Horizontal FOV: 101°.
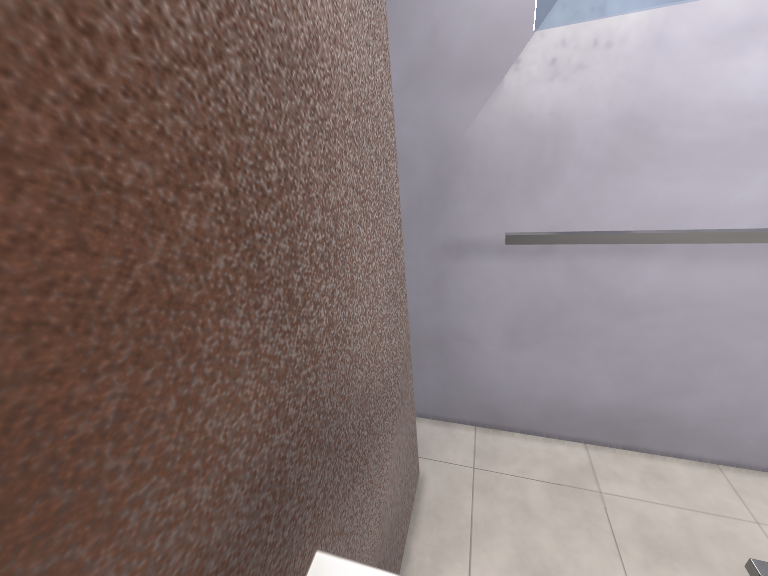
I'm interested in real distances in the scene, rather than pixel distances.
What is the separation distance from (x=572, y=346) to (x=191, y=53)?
1.488 meters

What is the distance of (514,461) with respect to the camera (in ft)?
4.787

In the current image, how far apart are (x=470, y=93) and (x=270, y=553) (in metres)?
1.258

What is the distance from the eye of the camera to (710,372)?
1.209 metres

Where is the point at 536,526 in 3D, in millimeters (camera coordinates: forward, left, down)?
(1211, -585, 915)

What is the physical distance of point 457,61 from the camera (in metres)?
1.027

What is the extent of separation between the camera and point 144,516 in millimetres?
243

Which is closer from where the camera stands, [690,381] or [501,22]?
[501,22]

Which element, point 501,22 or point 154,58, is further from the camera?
point 501,22

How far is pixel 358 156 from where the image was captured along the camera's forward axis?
0.624 m

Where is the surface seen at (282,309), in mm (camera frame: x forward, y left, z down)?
(402, 129, 27)

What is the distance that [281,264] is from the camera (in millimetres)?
397

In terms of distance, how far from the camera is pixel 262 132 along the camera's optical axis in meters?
0.355

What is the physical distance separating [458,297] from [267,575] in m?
1.135

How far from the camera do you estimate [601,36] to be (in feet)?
2.978

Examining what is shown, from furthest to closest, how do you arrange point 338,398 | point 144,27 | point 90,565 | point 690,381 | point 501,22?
point 690,381 > point 501,22 > point 338,398 > point 144,27 > point 90,565

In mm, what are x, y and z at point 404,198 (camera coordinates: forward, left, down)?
(1262, -82, -358)

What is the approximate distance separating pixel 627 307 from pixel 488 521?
0.988m

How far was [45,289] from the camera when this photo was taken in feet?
0.601

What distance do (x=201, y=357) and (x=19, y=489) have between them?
0.128m

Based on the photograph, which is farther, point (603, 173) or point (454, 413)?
point (454, 413)

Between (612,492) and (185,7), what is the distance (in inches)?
72.98

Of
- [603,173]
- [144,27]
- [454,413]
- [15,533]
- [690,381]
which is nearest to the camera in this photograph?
[15,533]
